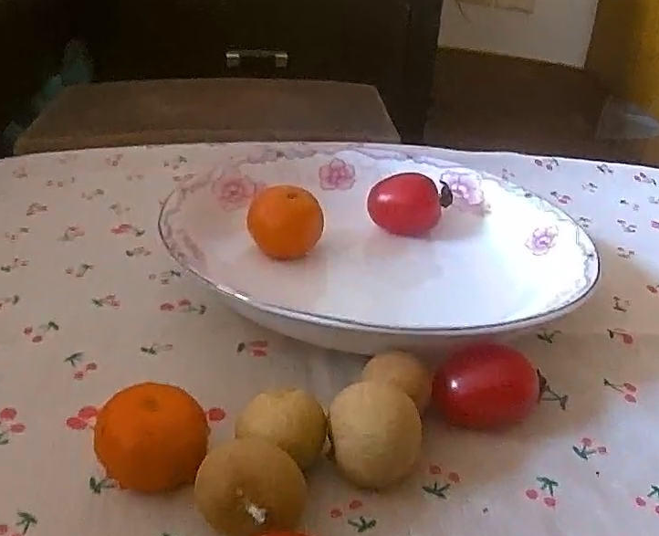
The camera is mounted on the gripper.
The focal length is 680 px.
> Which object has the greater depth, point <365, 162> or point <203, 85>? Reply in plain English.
The farther one is point <203, 85>.
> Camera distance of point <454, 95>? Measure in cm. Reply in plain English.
About 144.6 cm from the camera.
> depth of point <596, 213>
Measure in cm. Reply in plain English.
It's 41.0 cm away.
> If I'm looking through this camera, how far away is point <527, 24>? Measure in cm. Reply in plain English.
About 142.1 cm.
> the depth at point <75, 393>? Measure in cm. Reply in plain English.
22.1 cm.
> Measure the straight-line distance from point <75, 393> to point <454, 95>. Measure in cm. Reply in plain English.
Around 134.4 cm.
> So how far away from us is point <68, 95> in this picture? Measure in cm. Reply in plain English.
It's about 55.6 cm away.
